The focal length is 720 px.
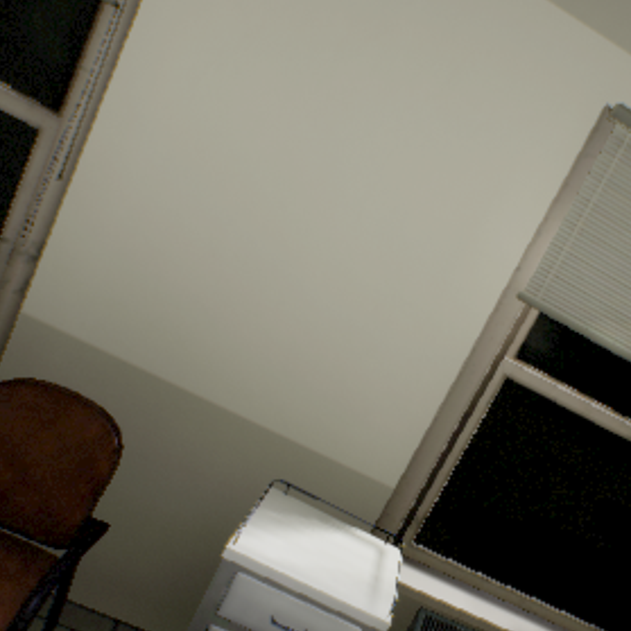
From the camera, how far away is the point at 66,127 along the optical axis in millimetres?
2458

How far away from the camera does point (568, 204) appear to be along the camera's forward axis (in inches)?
90.2

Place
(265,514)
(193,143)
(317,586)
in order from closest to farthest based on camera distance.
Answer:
(317,586)
(265,514)
(193,143)

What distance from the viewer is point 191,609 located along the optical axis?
2.65m

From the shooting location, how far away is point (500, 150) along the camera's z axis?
2.32m

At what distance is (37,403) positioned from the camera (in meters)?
2.33

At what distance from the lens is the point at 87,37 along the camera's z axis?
2.62 meters

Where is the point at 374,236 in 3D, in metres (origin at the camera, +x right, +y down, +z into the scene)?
(0.21, -0.24, 2.41)

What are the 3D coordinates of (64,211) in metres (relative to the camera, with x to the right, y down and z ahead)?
(-0.74, -0.29, 2.52)

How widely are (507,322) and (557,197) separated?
0.42 m

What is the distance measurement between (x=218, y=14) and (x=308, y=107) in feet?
1.15

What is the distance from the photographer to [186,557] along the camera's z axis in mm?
2626

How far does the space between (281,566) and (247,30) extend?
1566 millimetres

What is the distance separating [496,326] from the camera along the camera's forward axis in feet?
7.77

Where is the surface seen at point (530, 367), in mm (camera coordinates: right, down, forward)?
(790, 195, 2551)

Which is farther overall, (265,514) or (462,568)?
(462,568)

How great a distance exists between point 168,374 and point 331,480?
65cm

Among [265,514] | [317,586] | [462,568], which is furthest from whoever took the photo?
[462,568]

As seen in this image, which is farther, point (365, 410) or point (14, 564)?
point (365, 410)

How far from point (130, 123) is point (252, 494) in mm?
1233

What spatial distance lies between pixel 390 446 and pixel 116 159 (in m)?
1.24

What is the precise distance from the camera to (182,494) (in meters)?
2.60

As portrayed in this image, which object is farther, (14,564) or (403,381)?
(403,381)
